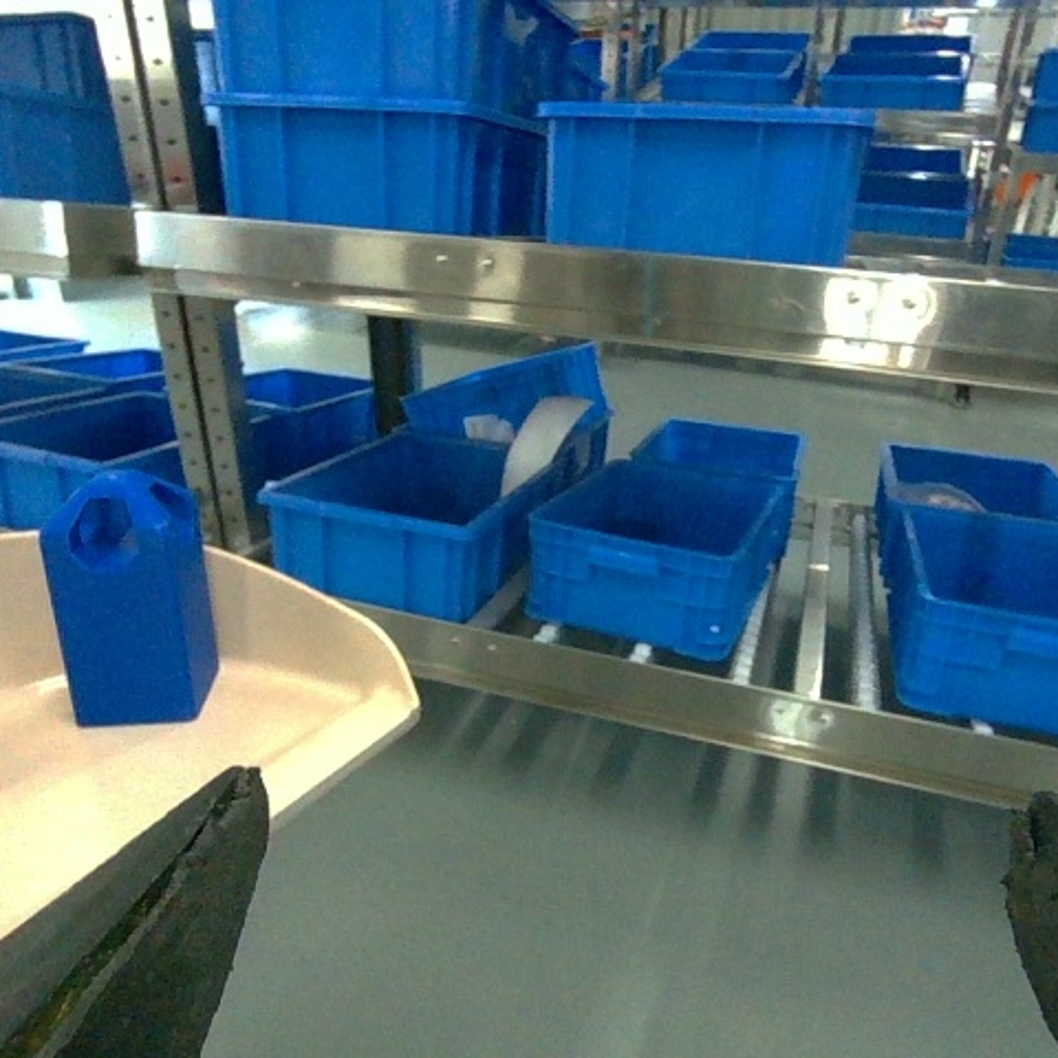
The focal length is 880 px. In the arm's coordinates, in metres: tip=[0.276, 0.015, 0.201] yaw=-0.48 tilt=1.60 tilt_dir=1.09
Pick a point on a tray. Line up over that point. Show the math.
Tray: pixel (29, 772)
Where the gripper would land: below the image
Error right in the image ≈ -0.192 m
Error up in the image ≈ 0.148 m
Image right, in the arm's axes = (cos(yaw), sin(yaw)) = (cos(-0.48), sin(-0.48)) = (0.887, -0.462)
Image up, in the arm's axes = (-sin(yaw), cos(yaw)) = (0.462, 0.887)
Move = error right × image right + error up × image up = -0.192 × (0.887, -0.462) + 0.148 × (0.462, 0.887) = (-0.102, 0.220) m
New position = tip + move = (0.276, 0.015) + (-0.102, 0.220) = (0.174, 0.235) m
Length of the move = √((-0.102)² + 0.220²) = 0.242 m
Lined up to begin with (within 0.02 m)? 0.242 ≥ 0.02, so no
